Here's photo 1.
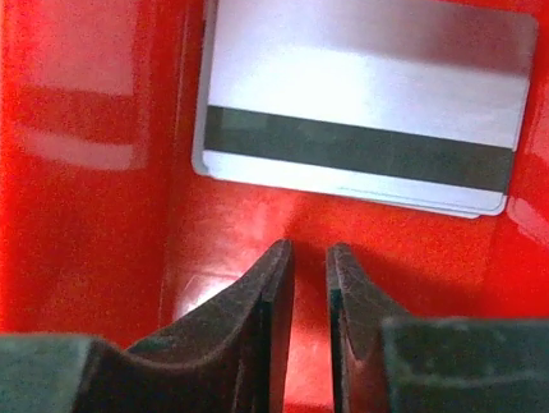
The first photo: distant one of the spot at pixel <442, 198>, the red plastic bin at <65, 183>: the spot at pixel <442, 198>
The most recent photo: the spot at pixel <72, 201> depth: 9.9 cm
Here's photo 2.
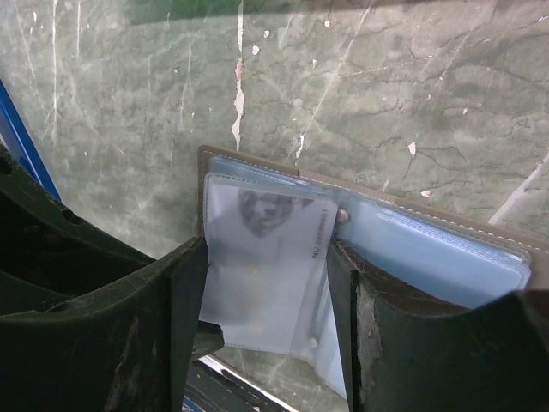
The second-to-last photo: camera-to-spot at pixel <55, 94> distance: 8.6 cm
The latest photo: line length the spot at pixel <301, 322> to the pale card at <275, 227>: 5.3 cm
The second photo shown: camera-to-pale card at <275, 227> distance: 14.5 cm
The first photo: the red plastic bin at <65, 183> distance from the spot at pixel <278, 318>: 5.2 cm
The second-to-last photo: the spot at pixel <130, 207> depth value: 12.5 cm
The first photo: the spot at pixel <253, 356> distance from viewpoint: 7.9 cm
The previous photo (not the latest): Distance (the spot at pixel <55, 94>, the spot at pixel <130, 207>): 4.3 cm
